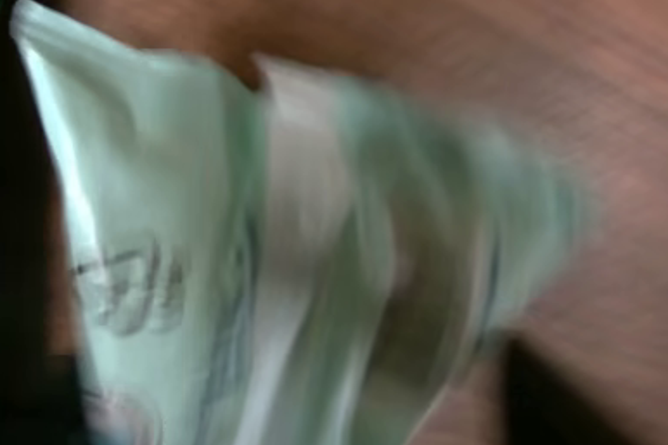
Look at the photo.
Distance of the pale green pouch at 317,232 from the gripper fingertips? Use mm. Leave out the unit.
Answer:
23
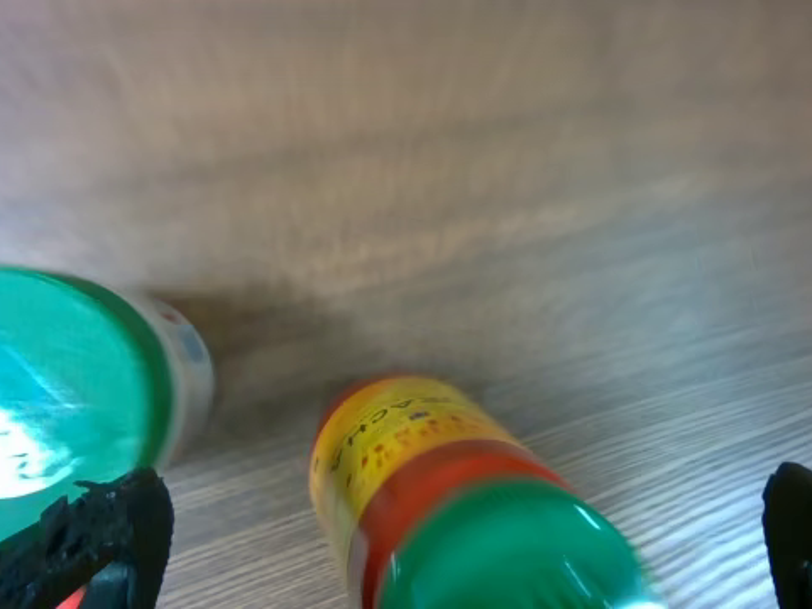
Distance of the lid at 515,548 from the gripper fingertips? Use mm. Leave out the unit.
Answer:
12
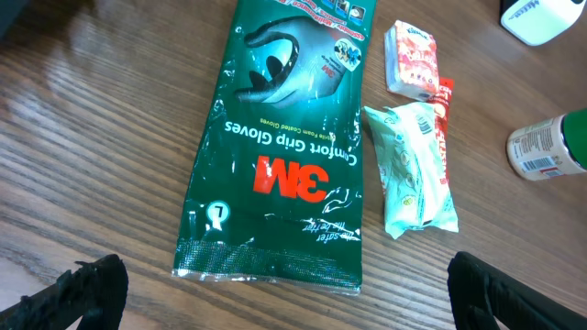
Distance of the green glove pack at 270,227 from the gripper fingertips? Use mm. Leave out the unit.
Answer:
122
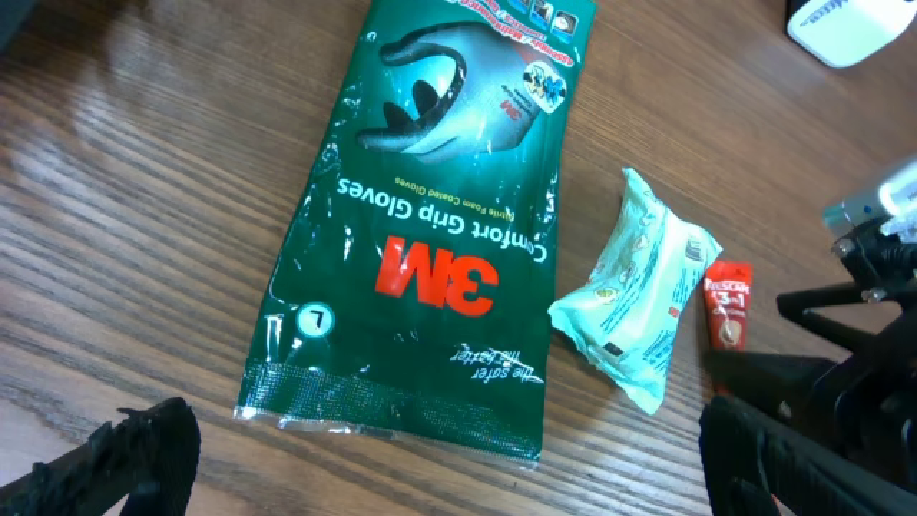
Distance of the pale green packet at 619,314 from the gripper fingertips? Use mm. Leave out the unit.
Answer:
170
